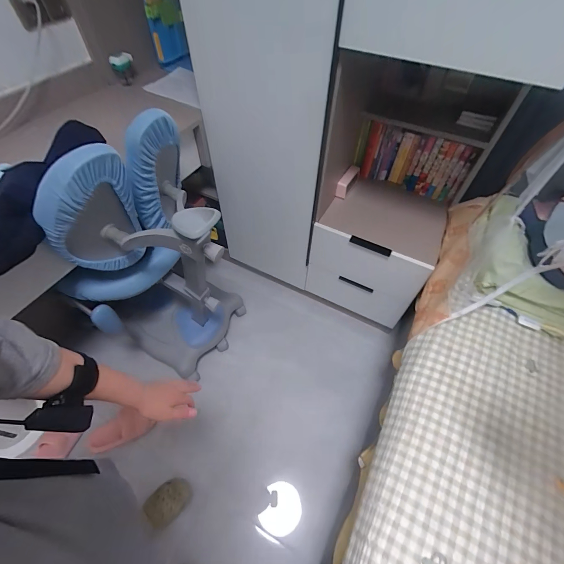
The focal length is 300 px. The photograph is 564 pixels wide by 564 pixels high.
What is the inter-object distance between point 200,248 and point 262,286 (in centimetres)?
75.6

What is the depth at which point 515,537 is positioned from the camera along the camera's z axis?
57.4 cm

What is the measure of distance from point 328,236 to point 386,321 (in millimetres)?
488

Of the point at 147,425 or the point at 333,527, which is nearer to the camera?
the point at 333,527

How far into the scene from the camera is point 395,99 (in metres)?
1.00

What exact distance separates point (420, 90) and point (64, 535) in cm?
135.0

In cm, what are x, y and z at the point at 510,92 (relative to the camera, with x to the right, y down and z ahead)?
(63.8, -52.9, 82.6)

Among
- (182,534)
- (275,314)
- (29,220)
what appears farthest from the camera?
(275,314)

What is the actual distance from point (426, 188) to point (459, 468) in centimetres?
96.4

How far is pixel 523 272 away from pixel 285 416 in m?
0.99

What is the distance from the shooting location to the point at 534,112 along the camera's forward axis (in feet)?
2.70

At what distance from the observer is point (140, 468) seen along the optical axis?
41.39 inches

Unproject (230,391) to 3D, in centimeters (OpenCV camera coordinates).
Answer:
(-22.0, 47.2, 126.6)

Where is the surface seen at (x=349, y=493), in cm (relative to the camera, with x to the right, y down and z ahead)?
(25.0, 78.2, 109.3)

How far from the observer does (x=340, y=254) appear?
1.13 metres

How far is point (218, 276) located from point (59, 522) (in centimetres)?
112.7

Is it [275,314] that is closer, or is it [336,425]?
[336,425]

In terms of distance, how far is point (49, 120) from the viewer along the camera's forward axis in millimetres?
872

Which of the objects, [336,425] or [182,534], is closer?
[182,534]

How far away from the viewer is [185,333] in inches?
48.83

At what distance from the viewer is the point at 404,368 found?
0.81 m

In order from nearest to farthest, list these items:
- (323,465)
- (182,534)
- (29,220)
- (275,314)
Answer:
(29,220) < (182,534) < (323,465) < (275,314)

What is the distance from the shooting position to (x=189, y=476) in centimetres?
107.7
